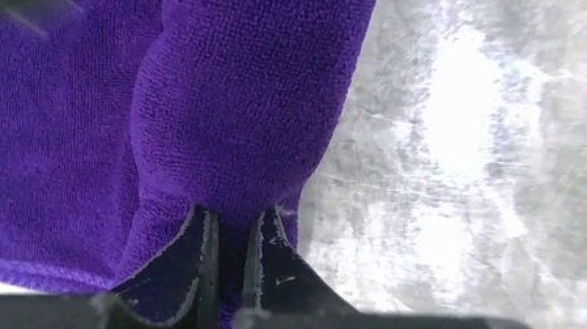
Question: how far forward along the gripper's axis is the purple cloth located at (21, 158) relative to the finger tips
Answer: approx. 3.2 centimeters

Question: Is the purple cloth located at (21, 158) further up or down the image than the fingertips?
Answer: up

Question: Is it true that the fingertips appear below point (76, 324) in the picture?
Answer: no

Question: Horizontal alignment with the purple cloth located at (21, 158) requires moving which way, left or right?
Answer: left

